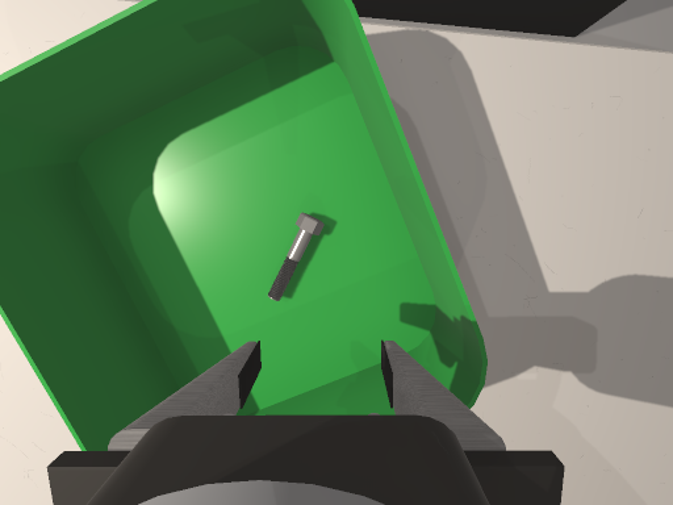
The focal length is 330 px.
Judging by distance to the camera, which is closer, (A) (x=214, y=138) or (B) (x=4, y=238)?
(B) (x=4, y=238)

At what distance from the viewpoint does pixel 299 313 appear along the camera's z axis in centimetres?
24.6

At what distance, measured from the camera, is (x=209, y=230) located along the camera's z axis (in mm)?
238

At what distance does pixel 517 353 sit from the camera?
0.817ft

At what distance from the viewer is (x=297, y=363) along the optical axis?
0.252 meters

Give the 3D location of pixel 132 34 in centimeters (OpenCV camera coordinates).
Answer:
(-9.3, -9.9, 15.2)

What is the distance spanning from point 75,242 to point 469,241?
0.267m

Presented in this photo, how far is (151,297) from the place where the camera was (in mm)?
247

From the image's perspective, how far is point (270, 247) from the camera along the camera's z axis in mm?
239

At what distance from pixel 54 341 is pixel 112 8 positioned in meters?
0.212

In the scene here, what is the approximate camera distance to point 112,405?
7.77 inches

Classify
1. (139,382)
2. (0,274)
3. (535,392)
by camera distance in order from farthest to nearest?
(535,392) → (139,382) → (0,274)

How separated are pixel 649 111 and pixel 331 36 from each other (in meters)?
0.215

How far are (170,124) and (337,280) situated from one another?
0.157m

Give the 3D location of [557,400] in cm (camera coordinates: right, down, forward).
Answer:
(16.9, 11.2, 25.4)

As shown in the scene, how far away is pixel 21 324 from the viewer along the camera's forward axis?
0.168m
